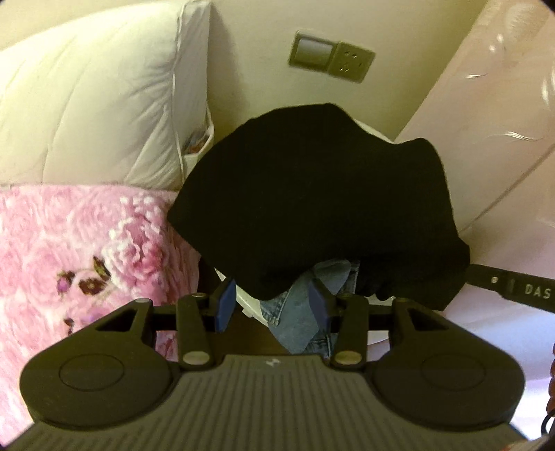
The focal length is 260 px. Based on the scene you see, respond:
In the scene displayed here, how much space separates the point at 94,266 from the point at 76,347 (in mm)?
373

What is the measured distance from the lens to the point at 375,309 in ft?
0.296

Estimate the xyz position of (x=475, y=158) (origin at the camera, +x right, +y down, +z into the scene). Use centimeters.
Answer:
(38.8, -11.8, 37.1)

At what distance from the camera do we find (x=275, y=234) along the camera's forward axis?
289 millimetres

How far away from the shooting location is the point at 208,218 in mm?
343

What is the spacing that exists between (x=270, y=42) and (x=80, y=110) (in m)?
0.376

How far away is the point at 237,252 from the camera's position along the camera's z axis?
302 millimetres

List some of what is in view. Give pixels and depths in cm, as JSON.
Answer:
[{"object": "black garment", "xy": [319, 207], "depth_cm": 29.8}]

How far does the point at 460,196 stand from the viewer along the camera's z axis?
16.85 inches

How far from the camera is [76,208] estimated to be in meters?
0.373

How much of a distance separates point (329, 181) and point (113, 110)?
13.26 inches

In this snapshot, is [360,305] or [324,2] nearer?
[360,305]

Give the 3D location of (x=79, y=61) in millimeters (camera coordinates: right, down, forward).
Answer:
(-295, -243, 251)

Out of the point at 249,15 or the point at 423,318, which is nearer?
the point at 423,318

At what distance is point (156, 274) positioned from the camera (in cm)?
37.1

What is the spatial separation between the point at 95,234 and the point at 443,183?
57.5 cm

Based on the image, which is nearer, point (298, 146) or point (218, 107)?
point (298, 146)

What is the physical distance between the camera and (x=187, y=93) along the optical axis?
0.403 m
